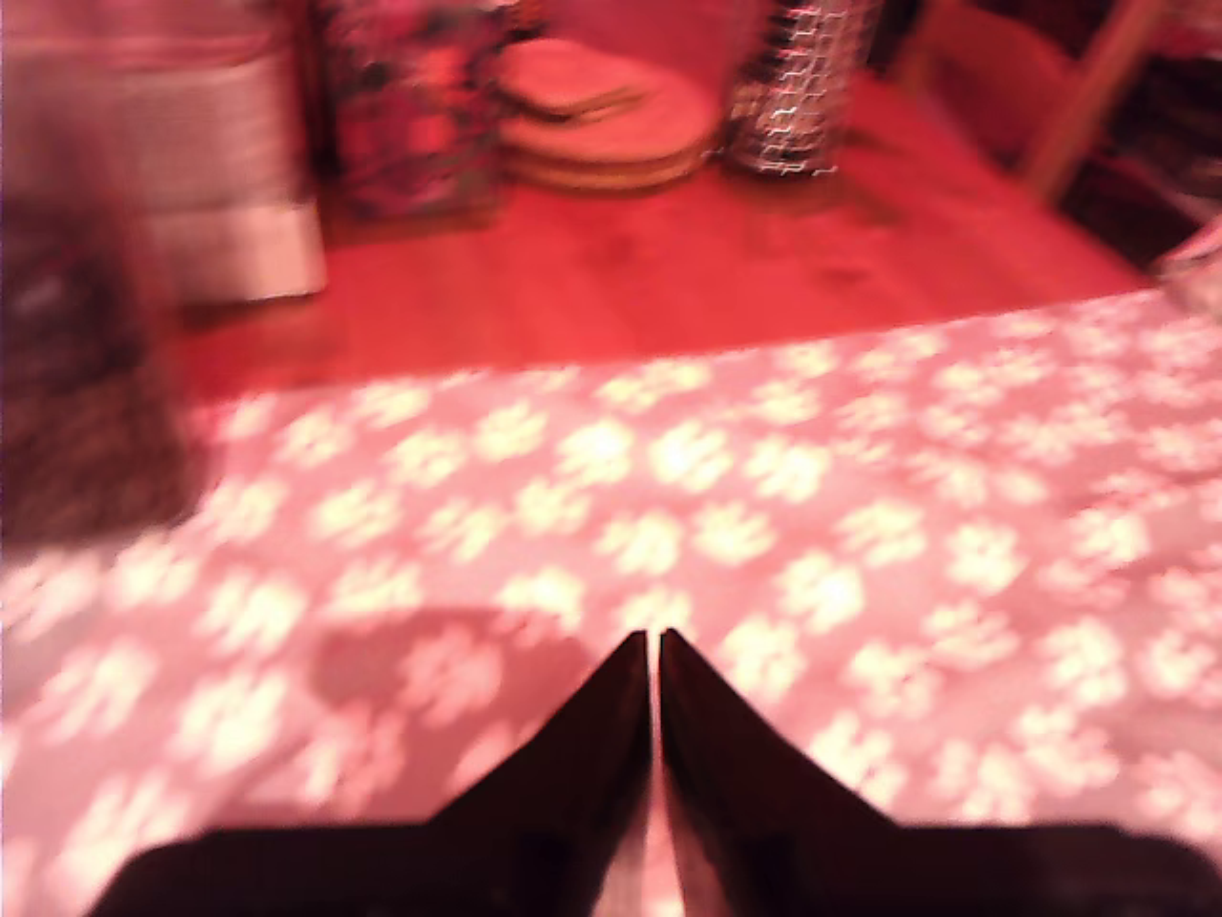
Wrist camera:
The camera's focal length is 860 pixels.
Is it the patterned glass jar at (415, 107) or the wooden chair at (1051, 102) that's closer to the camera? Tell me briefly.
Looks like the patterned glass jar.

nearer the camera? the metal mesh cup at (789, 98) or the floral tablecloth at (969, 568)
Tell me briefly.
The floral tablecloth.

